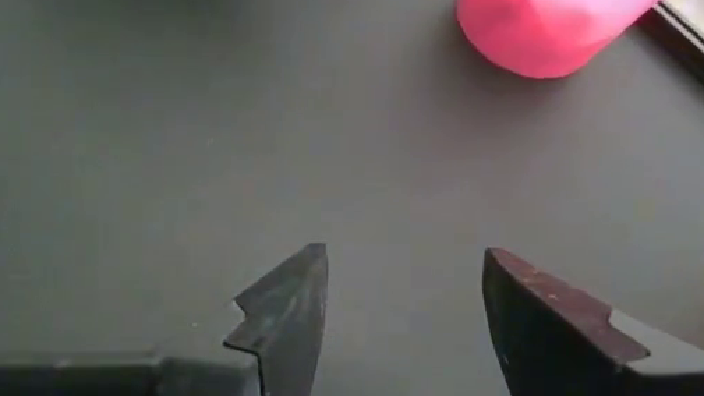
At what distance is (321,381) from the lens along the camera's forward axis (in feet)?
0.716

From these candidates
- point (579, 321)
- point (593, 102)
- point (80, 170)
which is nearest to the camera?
point (579, 321)

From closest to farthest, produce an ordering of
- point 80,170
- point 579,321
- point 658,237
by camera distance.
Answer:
1. point 579,321
2. point 80,170
3. point 658,237

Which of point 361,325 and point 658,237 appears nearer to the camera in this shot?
point 361,325

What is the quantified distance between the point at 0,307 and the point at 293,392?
0.204 m

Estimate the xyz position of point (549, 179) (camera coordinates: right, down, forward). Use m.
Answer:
(0.128, -0.012, 0.287)

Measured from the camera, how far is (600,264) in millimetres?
267

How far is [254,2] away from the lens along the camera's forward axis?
1.017ft

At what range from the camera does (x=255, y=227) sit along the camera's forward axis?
244 millimetres

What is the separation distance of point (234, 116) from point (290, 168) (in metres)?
0.047

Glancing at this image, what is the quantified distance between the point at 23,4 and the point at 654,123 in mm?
434

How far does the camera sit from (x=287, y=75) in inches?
11.38

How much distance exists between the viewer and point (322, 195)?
10.16 inches

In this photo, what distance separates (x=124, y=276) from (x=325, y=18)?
209 mm

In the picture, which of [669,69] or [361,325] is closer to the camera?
[361,325]

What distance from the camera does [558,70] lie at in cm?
31.4

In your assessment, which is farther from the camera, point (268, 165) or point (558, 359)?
point (268, 165)

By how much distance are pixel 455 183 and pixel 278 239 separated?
11.1cm

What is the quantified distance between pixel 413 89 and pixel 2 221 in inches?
9.48

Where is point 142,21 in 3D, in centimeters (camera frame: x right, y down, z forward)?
(-13.4, -11.3, 29.0)

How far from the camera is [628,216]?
0.932 feet

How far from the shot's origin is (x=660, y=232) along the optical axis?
0.283 metres

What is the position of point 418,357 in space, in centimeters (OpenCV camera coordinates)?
(3.4, 8.1, 22.9)
